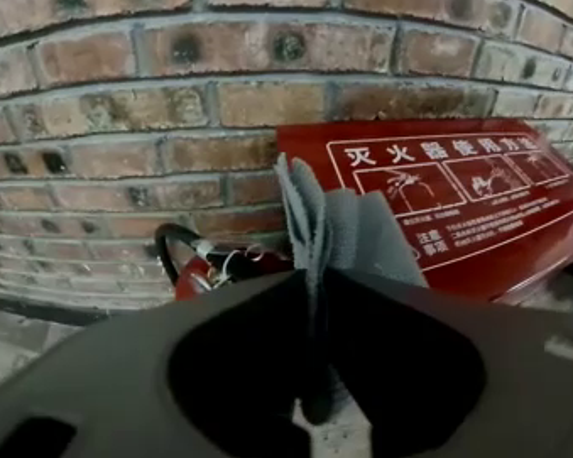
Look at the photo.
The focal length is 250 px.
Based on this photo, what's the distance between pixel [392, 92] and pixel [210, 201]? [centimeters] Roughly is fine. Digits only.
26
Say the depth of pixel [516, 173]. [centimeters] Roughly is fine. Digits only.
19
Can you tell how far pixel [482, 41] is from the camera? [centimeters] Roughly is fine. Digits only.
19
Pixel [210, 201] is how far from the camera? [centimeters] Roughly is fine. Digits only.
33
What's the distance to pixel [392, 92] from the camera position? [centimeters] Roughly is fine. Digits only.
23
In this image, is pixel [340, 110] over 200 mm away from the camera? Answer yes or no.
yes
